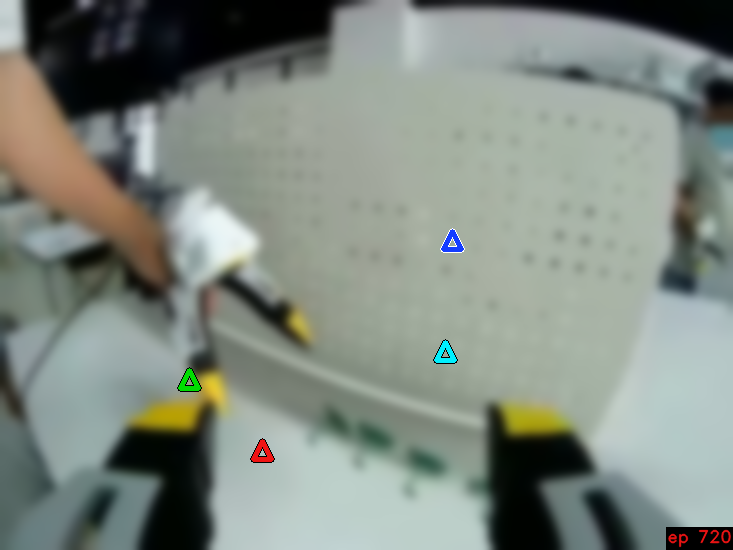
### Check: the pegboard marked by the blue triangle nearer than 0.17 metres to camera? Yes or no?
No.

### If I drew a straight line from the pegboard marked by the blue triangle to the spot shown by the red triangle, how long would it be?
About 0.284 metres.

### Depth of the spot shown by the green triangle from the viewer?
About 0.386 metres.

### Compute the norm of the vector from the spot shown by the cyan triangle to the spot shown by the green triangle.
About 0.323 metres.

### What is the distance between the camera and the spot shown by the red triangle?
About 0.298 metres.

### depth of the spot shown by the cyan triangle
About 0.349 metres.

